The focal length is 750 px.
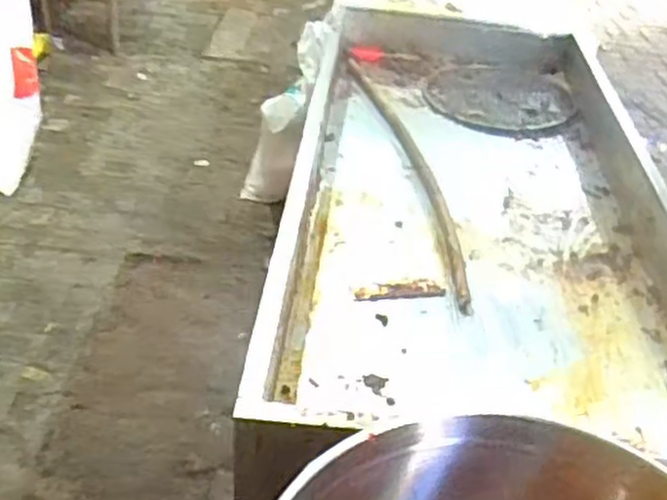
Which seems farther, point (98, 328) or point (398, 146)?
point (98, 328)

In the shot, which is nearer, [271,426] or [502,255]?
[271,426]

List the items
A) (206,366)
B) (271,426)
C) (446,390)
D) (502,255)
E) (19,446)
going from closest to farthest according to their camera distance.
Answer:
1. (271,426)
2. (446,390)
3. (502,255)
4. (19,446)
5. (206,366)

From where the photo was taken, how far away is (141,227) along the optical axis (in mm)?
2819

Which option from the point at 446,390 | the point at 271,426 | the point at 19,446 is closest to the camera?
the point at 271,426

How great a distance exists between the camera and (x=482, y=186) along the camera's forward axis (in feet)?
6.300

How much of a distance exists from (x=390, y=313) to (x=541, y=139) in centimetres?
96.2

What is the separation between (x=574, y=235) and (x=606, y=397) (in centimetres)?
52.3

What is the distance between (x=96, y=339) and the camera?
2.326 metres

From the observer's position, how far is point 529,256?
64.67 inches

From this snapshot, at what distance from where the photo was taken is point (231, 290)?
245.8cm

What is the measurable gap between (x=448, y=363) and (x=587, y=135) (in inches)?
44.64

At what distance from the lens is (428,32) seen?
8.683ft

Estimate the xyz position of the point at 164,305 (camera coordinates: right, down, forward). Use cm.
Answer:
(-53.5, 17.7, 244.2)

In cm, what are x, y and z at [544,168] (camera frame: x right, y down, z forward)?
(57.0, -22.2, 199.8)

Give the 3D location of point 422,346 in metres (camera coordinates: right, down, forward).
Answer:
(0.164, 0.176, 1.367)

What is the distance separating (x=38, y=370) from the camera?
2.206 meters

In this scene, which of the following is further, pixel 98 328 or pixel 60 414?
pixel 98 328

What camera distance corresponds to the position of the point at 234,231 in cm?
278.9

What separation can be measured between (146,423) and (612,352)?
1.245m

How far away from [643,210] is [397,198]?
56.9cm

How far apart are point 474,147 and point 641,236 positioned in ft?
1.925

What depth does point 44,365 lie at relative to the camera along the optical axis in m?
2.226
